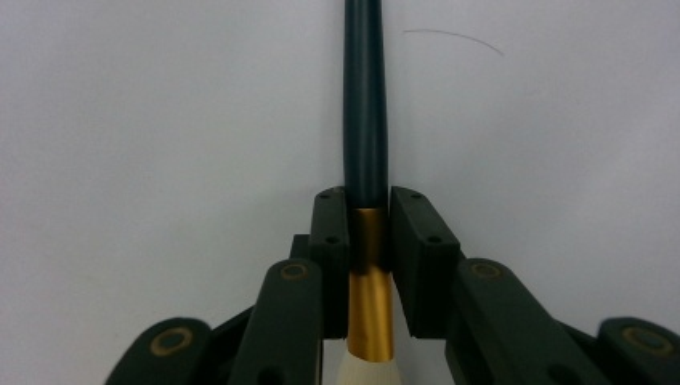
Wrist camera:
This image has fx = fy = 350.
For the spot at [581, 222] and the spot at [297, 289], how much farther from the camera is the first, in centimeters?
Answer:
by 5.0 centimetres
